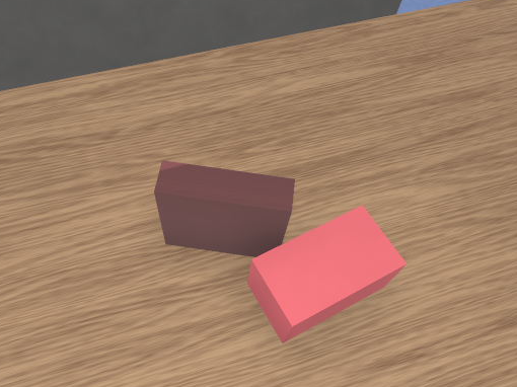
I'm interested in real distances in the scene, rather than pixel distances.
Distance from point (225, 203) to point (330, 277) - 88 millimetres
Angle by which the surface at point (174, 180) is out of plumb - 90 deg
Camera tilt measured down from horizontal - 58 deg
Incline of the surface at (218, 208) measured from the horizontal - 90 deg
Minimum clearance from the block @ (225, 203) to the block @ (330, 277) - 6 millimetres
